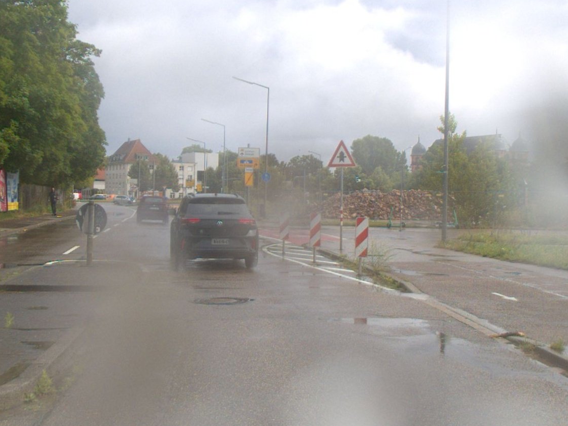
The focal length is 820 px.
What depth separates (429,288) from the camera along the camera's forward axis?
13.5 metres

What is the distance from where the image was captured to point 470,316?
418 inches

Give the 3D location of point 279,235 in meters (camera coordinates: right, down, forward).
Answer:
(-0.12, 0.59, 22.39)

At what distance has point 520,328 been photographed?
9.64 meters

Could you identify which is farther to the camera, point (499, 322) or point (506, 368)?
point (499, 322)

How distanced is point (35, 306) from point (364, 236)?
1072 centimetres

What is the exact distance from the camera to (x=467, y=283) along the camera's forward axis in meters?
13.9

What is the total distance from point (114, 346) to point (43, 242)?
2444mm

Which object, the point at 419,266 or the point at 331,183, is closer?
the point at 419,266

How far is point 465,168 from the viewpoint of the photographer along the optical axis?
48611 mm

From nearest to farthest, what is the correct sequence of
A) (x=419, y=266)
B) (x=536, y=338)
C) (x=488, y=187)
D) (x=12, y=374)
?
(x=12, y=374) → (x=536, y=338) → (x=419, y=266) → (x=488, y=187)

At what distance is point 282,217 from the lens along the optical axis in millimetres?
22565

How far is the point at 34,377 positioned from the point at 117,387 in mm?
689

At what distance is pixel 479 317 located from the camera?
1033cm

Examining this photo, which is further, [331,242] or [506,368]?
[331,242]

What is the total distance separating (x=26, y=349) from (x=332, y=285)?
10605 mm

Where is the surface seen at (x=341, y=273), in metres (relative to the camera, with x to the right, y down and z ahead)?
(1.14, 1.15, 16.42)

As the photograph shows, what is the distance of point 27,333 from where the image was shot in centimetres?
611

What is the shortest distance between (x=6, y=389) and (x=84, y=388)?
70 cm

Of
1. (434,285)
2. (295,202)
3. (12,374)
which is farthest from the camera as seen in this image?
(295,202)

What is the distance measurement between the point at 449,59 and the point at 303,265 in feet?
30.5

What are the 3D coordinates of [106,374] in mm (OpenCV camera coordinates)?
(-1509, 1305, 6984)

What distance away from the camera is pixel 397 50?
22.6 metres
